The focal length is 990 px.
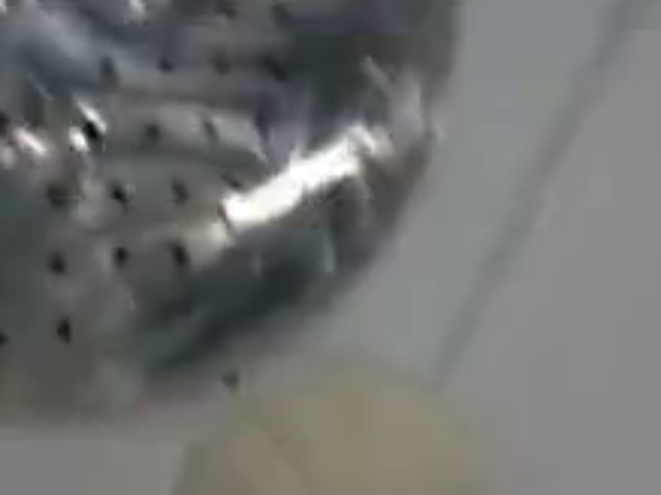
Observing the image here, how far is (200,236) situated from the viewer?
35.7 cm

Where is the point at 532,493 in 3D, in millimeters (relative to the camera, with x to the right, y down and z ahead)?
(103, 126, 498)

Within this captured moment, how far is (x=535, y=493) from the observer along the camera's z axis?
496 mm

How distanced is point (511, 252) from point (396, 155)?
0.34m

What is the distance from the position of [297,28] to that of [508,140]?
0.33 meters

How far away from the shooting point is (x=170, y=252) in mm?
354

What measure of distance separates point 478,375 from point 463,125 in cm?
16.7

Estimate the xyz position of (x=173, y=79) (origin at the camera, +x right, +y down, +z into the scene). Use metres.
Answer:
(-0.057, -0.060, 0.361)

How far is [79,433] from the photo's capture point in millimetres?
482

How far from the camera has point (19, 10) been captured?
1.100 feet

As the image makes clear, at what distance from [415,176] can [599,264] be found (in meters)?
0.29

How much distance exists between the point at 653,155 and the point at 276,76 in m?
0.34

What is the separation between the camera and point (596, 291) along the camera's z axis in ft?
1.91

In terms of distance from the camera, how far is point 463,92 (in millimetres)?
661

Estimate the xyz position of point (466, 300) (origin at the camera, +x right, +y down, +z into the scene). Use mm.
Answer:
(87, 35, 644)

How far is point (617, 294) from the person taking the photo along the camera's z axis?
56.8 cm

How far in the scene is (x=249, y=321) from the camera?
1.032 ft

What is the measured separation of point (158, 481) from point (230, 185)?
0.674ft
